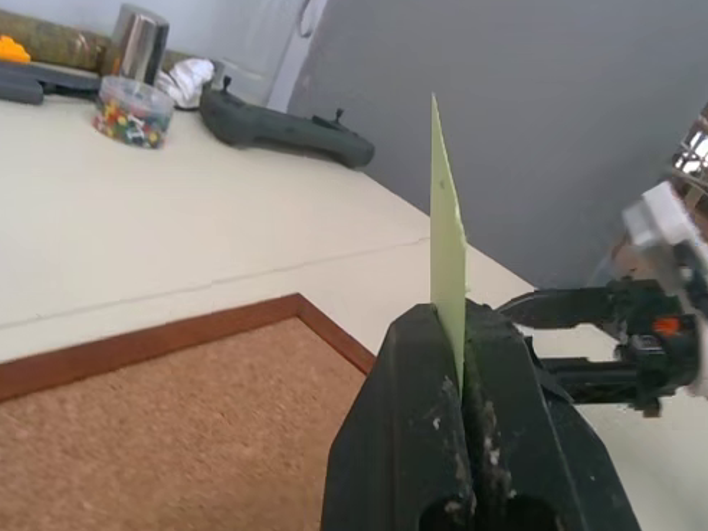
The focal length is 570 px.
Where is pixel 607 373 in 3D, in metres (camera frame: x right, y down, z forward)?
(0.130, 0.055, 0.280)

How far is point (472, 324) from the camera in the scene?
78 mm

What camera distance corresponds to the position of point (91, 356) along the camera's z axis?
24.6 cm

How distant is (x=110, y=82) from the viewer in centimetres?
52.4

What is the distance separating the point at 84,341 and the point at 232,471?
0.332 feet

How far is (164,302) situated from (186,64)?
493mm

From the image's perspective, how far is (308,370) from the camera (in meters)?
0.30

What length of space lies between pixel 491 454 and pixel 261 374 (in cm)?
23.2

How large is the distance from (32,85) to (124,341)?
1.164ft

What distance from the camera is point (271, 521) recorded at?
20.8 cm

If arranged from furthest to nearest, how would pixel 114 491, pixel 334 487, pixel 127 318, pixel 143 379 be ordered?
pixel 127 318, pixel 143 379, pixel 114 491, pixel 334 487

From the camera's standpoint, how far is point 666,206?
0.864ft

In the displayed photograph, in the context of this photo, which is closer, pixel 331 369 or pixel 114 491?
pixel 114 491

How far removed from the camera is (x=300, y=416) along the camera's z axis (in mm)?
265

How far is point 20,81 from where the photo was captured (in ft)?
1.65

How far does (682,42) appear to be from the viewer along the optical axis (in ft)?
2.62

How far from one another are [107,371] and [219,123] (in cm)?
44.4

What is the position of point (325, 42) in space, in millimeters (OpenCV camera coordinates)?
(-46, -372, 952)

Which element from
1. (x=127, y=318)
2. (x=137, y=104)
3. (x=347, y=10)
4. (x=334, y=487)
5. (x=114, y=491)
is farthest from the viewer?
(x=347, y=10)

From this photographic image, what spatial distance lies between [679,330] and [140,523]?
0.25 meters

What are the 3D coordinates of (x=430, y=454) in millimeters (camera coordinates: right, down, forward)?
(8, 20, 59)

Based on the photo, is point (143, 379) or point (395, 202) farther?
point (395, 202)

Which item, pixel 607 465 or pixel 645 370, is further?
pixel 645 370
